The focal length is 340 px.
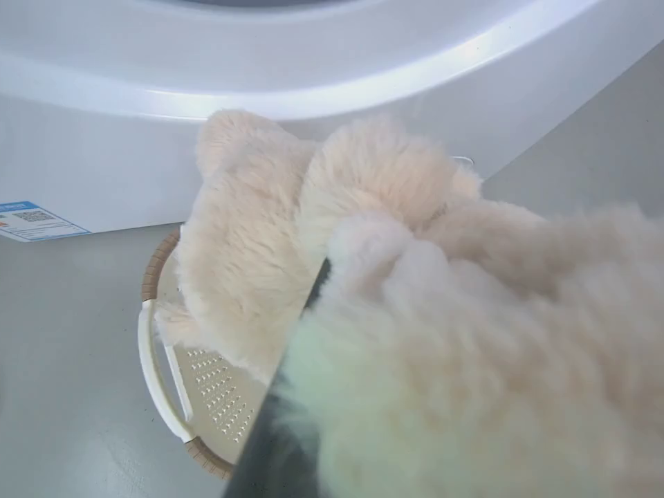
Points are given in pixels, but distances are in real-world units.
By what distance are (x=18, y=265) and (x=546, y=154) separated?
0.809 meters

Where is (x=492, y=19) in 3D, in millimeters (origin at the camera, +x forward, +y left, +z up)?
(209, -106, 154)

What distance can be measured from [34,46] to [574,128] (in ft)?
2.462

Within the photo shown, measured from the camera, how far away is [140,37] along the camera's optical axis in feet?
0.637

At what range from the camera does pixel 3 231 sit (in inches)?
14.59

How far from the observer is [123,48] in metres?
0.200

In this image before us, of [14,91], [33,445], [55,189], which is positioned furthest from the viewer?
[33,445]

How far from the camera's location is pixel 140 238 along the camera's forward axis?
45.5cm

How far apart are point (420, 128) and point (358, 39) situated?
105 millimetres

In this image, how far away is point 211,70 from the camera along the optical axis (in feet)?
0.736

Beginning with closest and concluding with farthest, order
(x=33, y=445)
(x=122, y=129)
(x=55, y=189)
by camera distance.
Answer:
(x=122, y=129) < (x=55, y=189) < (x=33, y=445)

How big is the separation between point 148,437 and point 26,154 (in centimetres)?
32.5

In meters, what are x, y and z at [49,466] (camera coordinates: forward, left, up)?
(0.388, 0.316, -0.243)

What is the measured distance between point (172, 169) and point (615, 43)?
14.50 inches

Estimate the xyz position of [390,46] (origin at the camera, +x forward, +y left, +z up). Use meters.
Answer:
(0.224, -0.039, 0.140)

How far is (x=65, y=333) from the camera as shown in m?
0.422

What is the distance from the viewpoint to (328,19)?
0.199 m

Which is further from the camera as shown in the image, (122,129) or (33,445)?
(33,445)

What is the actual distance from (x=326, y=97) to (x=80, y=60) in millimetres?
153

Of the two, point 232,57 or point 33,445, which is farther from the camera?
point 33,445

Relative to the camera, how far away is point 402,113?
0.887 feet

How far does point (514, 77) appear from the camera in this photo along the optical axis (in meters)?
0.244
